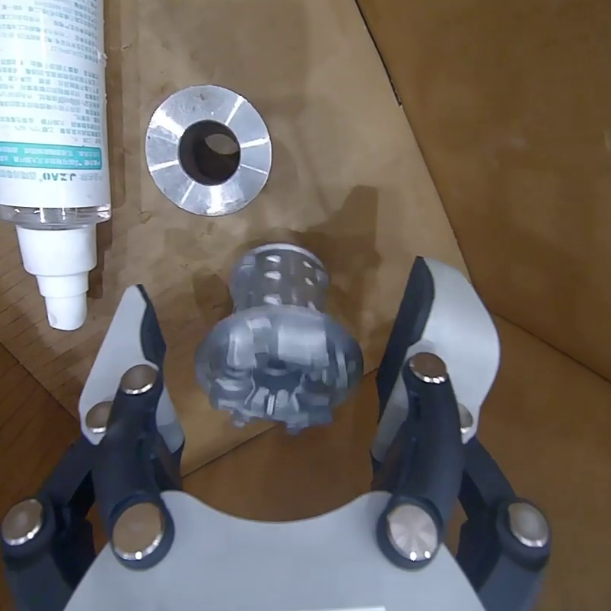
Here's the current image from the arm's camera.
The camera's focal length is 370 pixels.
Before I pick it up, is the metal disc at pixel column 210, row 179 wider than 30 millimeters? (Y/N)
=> Y
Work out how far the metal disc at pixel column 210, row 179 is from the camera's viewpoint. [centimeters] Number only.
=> 15.1
